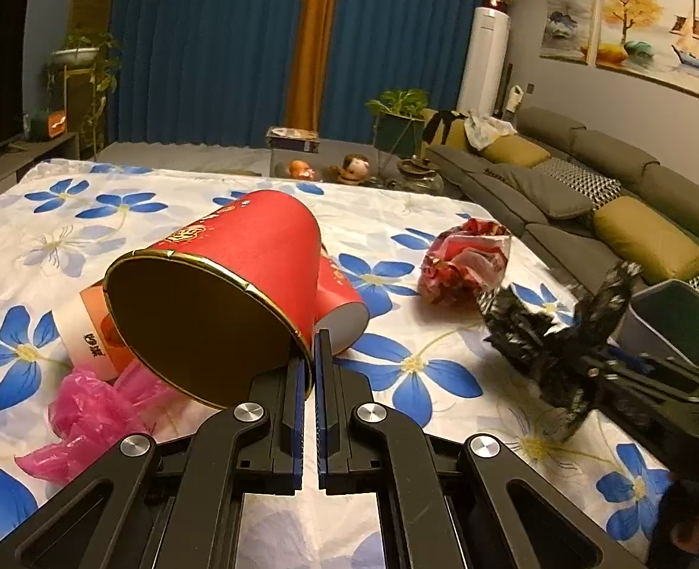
- the point at x=432, y=222 distance from viewpoint (inches): 19.8
- distance from camera to the point at x=453, y=410 (inches): 9.1
- the point at x=230, y=192 depth estimate (inches): 17.9
- the point at x=329, y=134 depth estimate (inches): 119.5
- distance camera to the point at x=524, y=227 (inches): 59.4
- camera range to the point at x=449, y=362 (inches): 10.6
- depth of the point at x=328, y=287 (inches): 9.1
- line length the point at x=432, y=222 to the point at x=230, y=192 (inches): 11.1
